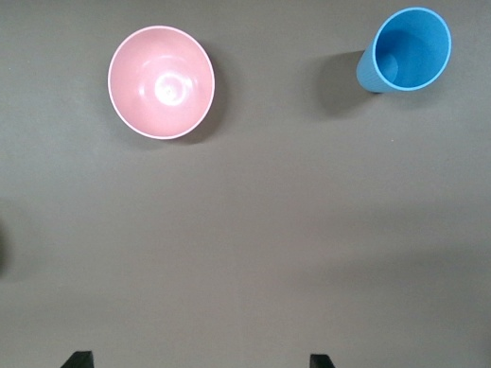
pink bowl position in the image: (161, 82)
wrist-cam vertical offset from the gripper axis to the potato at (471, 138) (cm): Not in the image.
